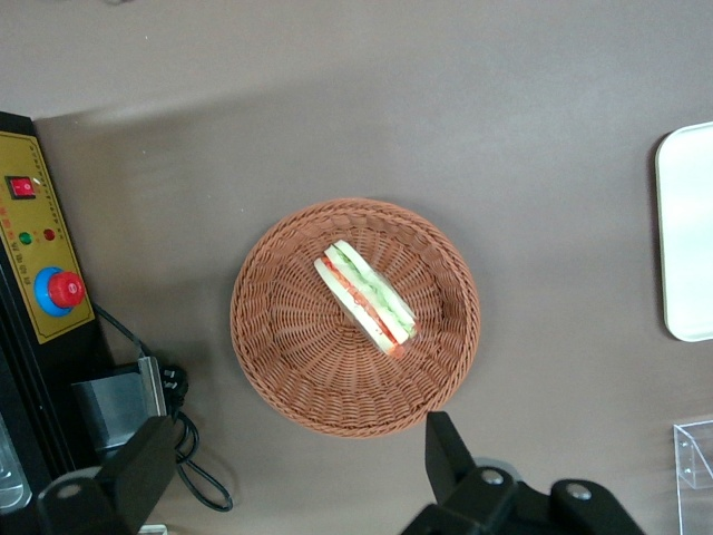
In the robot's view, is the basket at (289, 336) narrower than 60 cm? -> Yes.
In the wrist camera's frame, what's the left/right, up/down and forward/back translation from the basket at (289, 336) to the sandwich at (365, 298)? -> Right: 9.7 cm, up: 5.4 cm and back: 9.5 cm.
